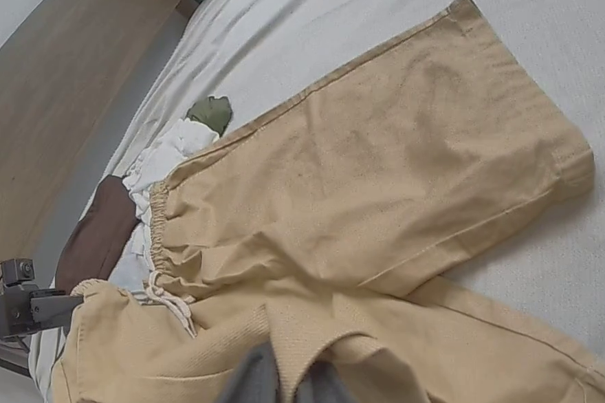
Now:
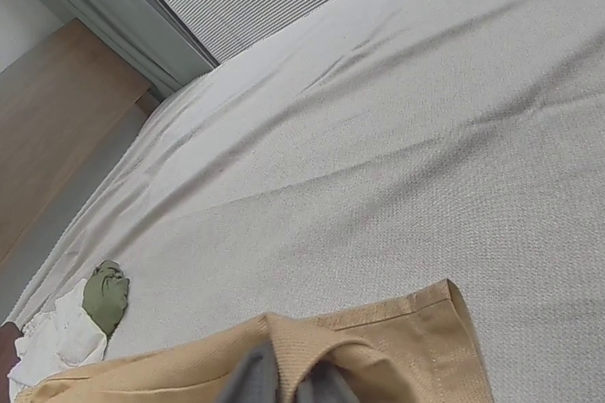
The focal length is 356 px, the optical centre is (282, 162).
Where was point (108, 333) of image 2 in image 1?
[220, 132]
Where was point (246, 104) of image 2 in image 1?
out of view
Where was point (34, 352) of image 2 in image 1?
[152, 168]
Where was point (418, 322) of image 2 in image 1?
[451, 19]
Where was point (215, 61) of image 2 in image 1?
out of view
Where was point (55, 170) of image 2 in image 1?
[117, 67]
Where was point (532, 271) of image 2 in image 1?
out of view
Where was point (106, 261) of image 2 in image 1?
[197, 102]
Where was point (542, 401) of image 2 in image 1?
[521, 30]
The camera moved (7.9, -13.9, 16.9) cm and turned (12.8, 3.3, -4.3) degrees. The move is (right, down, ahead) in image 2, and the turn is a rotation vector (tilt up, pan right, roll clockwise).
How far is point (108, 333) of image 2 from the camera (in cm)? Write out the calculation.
In image 1: (220, 132)
Lens distortion: too large to triangulate
Depth by eye ≈ 38.9 cm
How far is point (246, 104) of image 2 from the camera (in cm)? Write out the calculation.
In image 1: out of view, so can't triangulate
Depth by eye ≈ 66.1 cm
